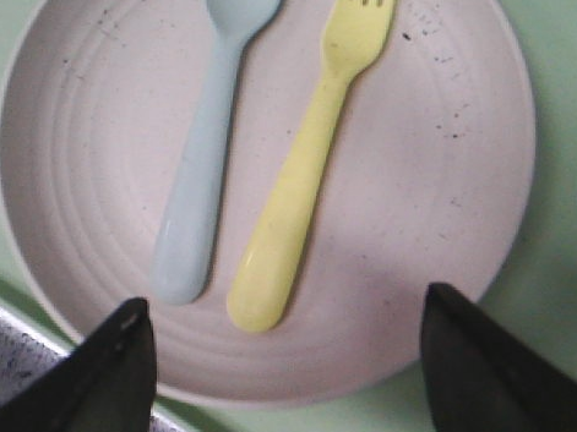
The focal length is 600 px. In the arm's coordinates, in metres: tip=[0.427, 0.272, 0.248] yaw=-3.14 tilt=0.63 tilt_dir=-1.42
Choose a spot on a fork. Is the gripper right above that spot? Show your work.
Fork: at (362, 15)
Spot straight below the gripper: (328, 334)
Gap right in the image ≈ 0.018 m
Gap up in the image ≈ 0.127 m
Image right, in the arm's axes = (cos(yaw), sin(yaw)) = (cos(-3.14), sin(-3.14)) = (-1.000, -0.002)
Image up, in the arm's axes = (-sin(yaw), cos(yaw)) = (0.002, -1.000)
Move = gap right · image right + gap up · image up = 0.018 · (-1.000, -0.002) + 0.127 · (0.002, -1.000) = (-0.018, -0.127) m
New position = tip + move = (0.427, 0.272) + (-0.018, -0.127) = (0.409, 0.145) m
Distance to move = √((-0.018)² + (-0.127)²) = 0.128 m
Lined up (within 0.02 m)? 0.128 ≥ 0.02, so no
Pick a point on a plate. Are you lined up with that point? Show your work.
Plate: at (426, 185)
Spot straight below the gripper: (328, 334)
Gap right in the image ≈ 0.039 m
Gap up in the image ≈ 0.056 m
Image right, in the arm's axes = (cos(yaw), sin(yaw)) = (cos(-3.14), sin(-3.14)) = (-1.000, -0.002)
Image up, in the arm's axes = (-sin(yaw), cos(yaw)) = (0.002, -1.000)
Move = gap right · image right + gap up · image up = 0.039 · (-1.000, -0.002) + 0.056 · (0.002, -1.000) = (-0.039, -0.056) m
New position = tip + move = (0.427, 0.272) + (-0.039, -0.056) = (0.388, 0.216) m
Distance to move = √((-0.039)² + (-0.056)²) = 0.068 m
Lined up (within 0.02 m)? 0.068 ≥ 0.02, so no
